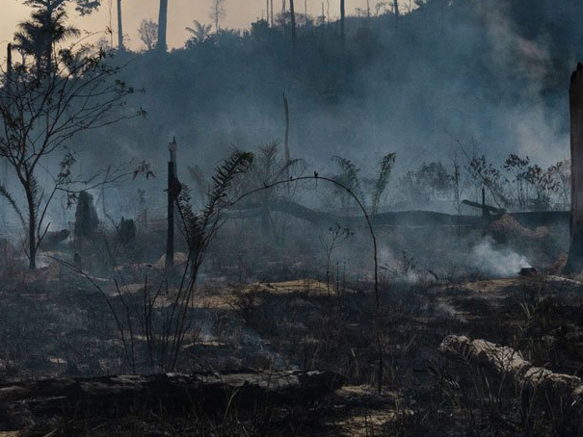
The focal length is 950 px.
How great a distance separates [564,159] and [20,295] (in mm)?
28698

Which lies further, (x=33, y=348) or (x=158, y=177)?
(x=158, y=177)

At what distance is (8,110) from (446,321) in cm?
1105

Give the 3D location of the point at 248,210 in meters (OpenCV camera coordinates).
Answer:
(-1.09, -0.21, 23.93)

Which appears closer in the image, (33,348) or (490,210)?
(33,348)

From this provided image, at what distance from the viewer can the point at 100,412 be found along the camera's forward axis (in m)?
7.70

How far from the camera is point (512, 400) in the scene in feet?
26.0

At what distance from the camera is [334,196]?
100 ft

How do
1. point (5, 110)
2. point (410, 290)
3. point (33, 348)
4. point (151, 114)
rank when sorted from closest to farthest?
point (33, 348) → point (410, 290) → point (5, 110) → point (151, 114)

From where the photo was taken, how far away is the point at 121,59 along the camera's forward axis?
176ft

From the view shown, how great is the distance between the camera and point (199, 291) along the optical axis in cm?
1504

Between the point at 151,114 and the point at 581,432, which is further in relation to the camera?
the point at 151,114

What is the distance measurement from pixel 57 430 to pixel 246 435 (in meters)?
1.39

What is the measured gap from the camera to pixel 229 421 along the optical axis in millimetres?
7475

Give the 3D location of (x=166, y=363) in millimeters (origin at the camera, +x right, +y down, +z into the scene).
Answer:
(-1298, 1506, 9908)

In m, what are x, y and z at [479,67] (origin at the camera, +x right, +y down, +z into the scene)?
(9.01, -7.23, 44.87)

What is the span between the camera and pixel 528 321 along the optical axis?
444 inches

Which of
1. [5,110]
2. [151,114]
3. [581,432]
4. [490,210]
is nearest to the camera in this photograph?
[581,432]

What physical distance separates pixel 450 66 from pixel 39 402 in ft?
131

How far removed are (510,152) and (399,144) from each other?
15.8ft

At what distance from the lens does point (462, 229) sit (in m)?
20.9

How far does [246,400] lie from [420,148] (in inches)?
1328

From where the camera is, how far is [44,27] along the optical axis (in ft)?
70.6
